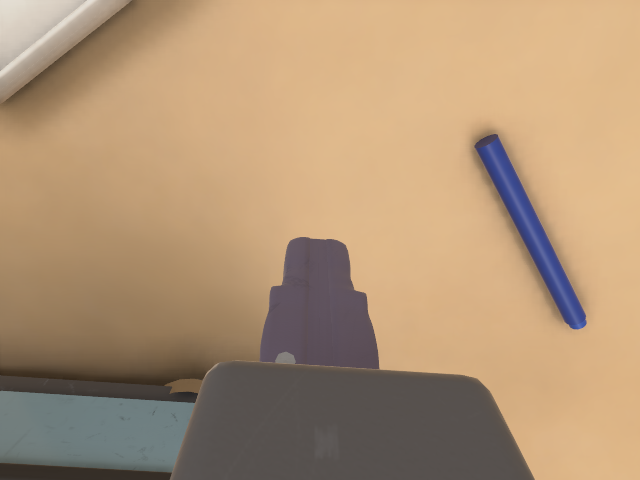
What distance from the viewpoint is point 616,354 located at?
465mm

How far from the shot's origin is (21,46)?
13.61 inches

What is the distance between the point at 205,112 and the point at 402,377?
0.356m

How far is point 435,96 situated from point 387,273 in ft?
0.530

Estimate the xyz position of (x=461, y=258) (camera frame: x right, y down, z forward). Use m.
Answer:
(0.131, 0.017, 0.422)

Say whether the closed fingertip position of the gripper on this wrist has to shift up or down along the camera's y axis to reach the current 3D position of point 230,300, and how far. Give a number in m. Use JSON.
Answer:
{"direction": "down", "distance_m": 0.051}

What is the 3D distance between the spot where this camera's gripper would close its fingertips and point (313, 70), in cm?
23.5

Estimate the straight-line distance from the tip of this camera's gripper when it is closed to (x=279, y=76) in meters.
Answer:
0.236

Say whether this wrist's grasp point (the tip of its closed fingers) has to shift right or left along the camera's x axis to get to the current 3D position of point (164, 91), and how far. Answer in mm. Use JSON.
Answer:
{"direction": "left", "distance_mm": 122}

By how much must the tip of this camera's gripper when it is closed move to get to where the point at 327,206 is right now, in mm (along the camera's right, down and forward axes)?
(8, -36, 233)

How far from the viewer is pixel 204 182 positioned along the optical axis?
0.392 meters

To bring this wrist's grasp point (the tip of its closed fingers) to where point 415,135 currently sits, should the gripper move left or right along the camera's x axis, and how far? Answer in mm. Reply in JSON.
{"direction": "right", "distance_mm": 80}

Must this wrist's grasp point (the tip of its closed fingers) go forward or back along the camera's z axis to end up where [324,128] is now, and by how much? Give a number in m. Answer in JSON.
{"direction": "forward", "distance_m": 0.206}

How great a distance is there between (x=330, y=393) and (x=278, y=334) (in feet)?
0.208

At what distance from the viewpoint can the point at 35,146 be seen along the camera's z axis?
0.379 meters

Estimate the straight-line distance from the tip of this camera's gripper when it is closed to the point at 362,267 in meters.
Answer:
0.260

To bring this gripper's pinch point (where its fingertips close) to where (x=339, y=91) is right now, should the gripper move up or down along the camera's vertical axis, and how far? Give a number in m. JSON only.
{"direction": "up", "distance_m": 0.125}

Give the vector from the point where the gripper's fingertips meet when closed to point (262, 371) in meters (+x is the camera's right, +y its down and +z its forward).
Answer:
(-0.005, 0.007, -0.121)

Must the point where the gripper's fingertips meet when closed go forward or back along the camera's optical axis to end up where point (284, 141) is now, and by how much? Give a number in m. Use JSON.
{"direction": "forward", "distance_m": 0.210}

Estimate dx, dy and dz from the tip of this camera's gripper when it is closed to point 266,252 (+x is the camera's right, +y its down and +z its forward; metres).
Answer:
(-0.048, 0.004, 0.250)
